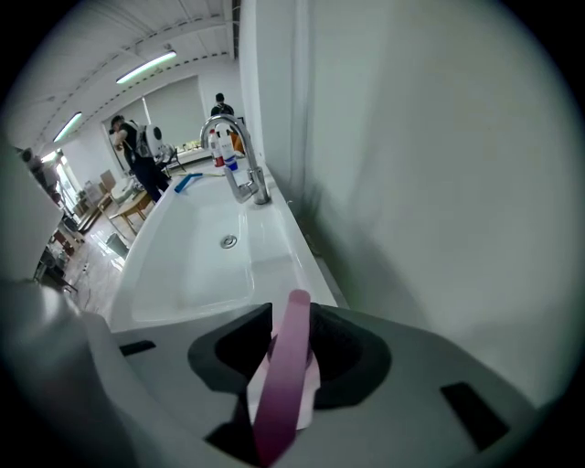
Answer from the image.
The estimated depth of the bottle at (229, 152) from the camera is 22.5 inches.
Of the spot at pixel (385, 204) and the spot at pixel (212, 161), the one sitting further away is the spot at pixel (212, 161).
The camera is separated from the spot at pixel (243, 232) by 20.9 inches.
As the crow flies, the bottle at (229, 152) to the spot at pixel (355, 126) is 22.2 inches.
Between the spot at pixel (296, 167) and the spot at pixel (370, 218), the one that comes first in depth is the spot at pixel (370, 218).
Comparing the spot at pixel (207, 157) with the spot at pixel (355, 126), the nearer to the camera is the spot at pixel (355, 126).
